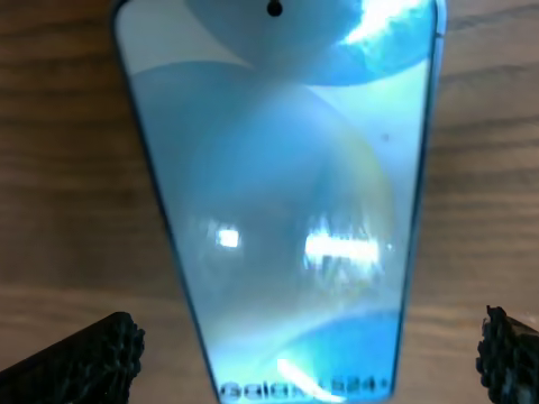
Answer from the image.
How far forward until the jaws are level with the phone?
(A) 4.7 cm
(B) 7.2 cm
(C) 2.0 cm
(D) 3.0 cm
Answer: C
how much to move the arm left or right and up or down so it lines up with the phone
(A) left by 0.7 cm, then down by 5.8 cm
(B) left by 0.7 cm, then up by 5.8 cm
Answer: B
